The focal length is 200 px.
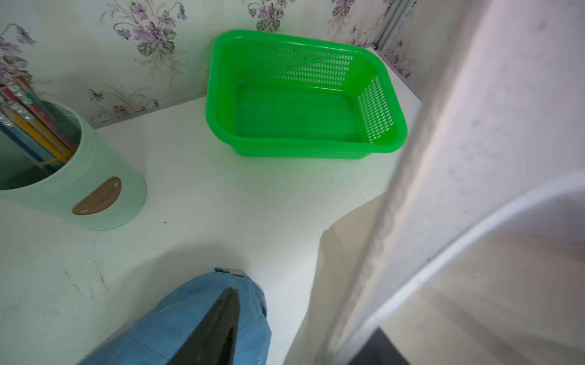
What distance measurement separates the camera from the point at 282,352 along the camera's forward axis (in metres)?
0.306

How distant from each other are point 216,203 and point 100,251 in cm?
17.9

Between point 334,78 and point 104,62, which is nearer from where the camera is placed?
point 104,62

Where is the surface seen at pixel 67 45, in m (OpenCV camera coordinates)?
(-0.334, -0.191, 0.309)

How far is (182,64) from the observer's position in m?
0.420

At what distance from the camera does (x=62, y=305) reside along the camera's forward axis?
28.1 cm

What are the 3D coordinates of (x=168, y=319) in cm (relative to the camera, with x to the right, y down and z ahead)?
(-12.4, 13.4, 21.1)

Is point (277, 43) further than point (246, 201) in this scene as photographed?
Yes

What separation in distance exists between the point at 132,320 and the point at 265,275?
19.1 centimetres

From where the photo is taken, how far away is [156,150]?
39.2 centimetres

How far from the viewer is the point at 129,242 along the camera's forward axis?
0.324 m

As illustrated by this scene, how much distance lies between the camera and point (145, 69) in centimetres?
38.9

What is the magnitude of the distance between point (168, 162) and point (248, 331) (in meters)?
0.306

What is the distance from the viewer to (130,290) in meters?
0.301

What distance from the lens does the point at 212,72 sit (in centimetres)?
36.7

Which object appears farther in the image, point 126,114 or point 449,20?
point 449,20

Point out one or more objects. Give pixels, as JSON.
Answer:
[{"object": "green basket", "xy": [319, 151]}]

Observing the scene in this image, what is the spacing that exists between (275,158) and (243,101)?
0.153 m
